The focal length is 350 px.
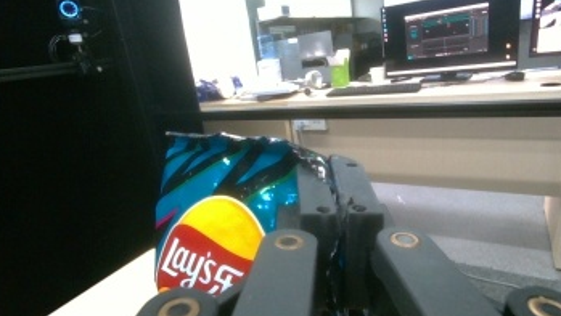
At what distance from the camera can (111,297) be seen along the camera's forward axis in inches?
23.79

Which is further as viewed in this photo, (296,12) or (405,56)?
(296,12)

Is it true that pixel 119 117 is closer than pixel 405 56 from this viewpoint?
Yes

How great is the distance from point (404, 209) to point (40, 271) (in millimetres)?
1771

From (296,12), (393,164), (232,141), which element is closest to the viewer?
(232,141)

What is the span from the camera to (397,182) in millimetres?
1621

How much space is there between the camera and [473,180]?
4.756ft

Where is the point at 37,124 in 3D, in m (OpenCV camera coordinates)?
(-0.843, -0.117, 1.239)

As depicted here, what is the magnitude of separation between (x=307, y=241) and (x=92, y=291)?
0.689 metres

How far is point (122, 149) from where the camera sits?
1499 mm

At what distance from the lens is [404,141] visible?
5.025ft

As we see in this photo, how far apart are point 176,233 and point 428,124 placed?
1.476m

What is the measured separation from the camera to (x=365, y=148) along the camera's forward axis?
1.631m

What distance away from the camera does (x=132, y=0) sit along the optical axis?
4.476ft

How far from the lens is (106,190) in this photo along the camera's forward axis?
1446mm

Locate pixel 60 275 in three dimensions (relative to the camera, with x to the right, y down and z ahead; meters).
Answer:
(-0.814, 0.435, 1.308)

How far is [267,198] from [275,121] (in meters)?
1.685

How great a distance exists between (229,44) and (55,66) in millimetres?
2602

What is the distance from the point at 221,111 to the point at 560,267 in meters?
1.523

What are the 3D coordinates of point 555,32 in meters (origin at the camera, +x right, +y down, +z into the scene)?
(1.120, -0.512, 1.375)

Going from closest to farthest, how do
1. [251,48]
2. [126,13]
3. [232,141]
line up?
[232,141], [126,13], [251,48]

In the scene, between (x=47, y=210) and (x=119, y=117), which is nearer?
(x=47, y=210)

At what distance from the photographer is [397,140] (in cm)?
154.0
